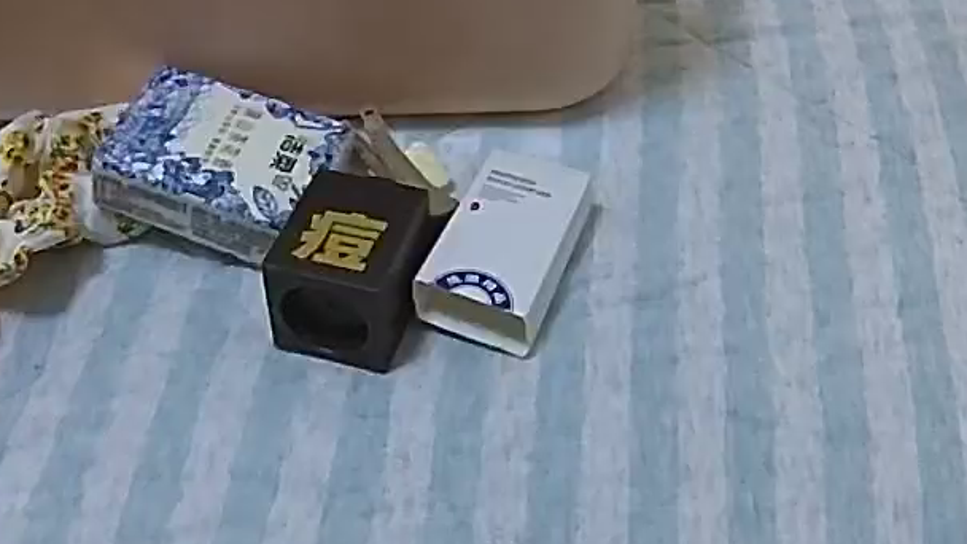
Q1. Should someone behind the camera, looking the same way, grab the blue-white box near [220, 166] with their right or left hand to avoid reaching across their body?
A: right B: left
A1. B

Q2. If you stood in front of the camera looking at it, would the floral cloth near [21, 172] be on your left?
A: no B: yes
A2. A

